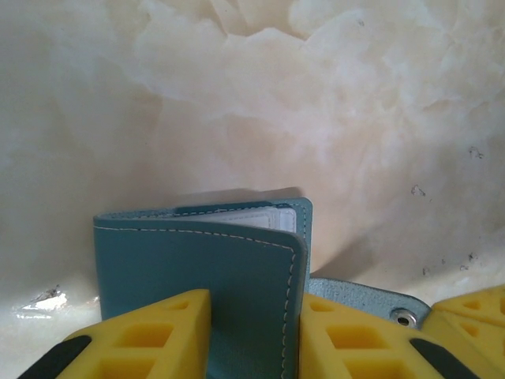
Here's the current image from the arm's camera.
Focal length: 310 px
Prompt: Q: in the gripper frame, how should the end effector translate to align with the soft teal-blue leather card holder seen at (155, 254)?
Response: Left 3 cm, up 2 cm.

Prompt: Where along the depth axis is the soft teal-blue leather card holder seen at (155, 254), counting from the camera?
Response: Approx. 9 cm.

